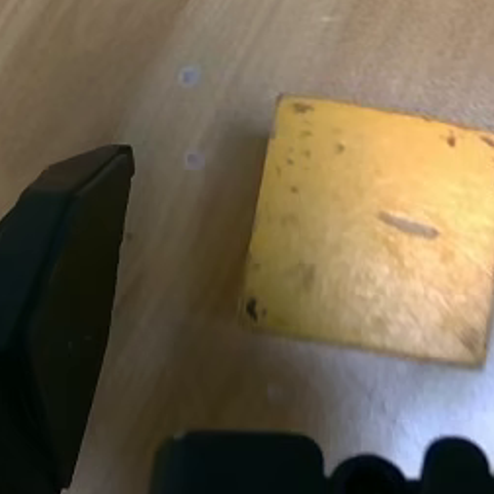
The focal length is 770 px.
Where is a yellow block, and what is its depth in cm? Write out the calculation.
Position in the image: (379, 229)
Edge pixels: (358, 348), (400, 113)
Span in the image = sqrt((400 - 358)**2 + (348 - 113)**2) = 239 px
Actual span ~ 3.7 cm
Depth = focal length * actual span / span in the image = 770 * 3.7 / 239 = 11.9 cm
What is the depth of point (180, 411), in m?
0.150
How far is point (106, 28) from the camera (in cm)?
16.4
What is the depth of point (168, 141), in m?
0.160
